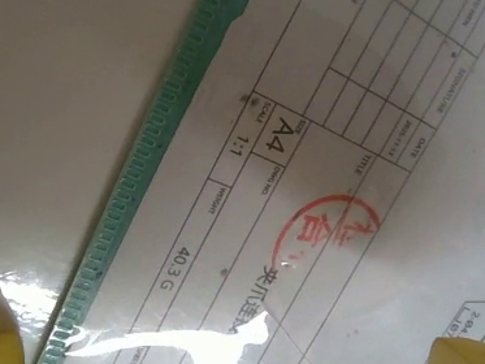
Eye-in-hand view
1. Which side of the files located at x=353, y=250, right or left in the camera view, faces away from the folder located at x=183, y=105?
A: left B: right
B
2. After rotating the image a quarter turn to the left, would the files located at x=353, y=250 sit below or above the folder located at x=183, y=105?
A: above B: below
A
